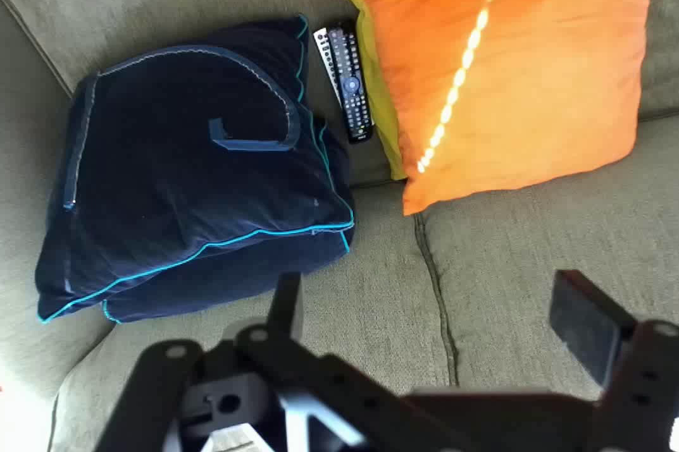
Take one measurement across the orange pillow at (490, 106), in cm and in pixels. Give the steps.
True span ≈ 41.5 cm
Edges: (371, 106), (640, 106)
Apparent span = 640 - 371 = 269 px
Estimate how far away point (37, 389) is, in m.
0.76
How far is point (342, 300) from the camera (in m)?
0.76
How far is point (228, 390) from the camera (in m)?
0.11
